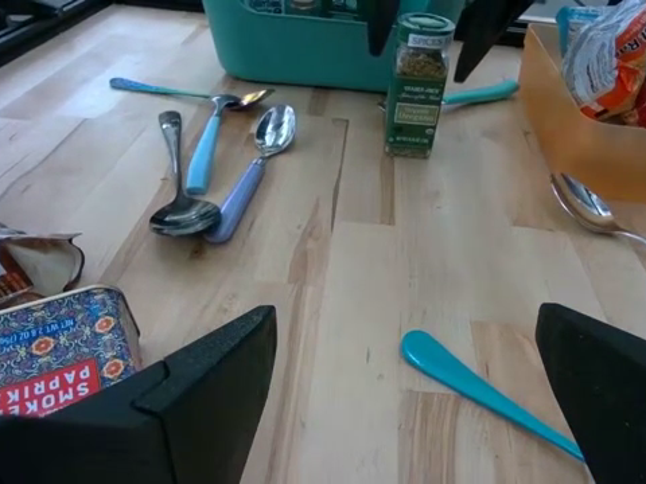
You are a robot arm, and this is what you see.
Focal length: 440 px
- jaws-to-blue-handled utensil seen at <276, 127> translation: 9.1 cm to the left, then 2.4 cm up, then 29.1 cm forward.
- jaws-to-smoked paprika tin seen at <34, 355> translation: 14.1 cm to the left, then 4.2 cm down, then 4.6 cm forward.
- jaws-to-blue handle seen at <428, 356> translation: 2.2 cm to the right, then 8.0 cm down, then 10.3 cm forward.
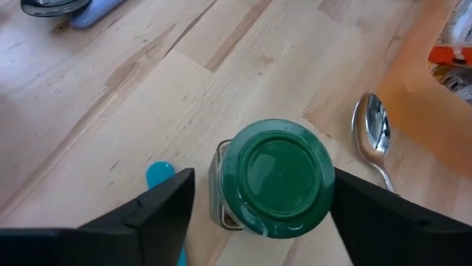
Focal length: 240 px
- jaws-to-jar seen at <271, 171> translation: 0.2 cm to the right, then 1.2 cm up, then 1.6 cm back.
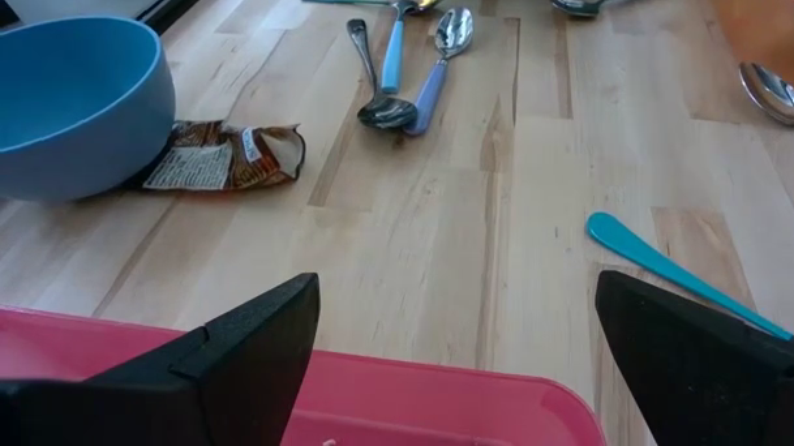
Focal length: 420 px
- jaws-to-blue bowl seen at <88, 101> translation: 27.0 cm to the left, then 2.8 cm up, then 23.8 cm forward.
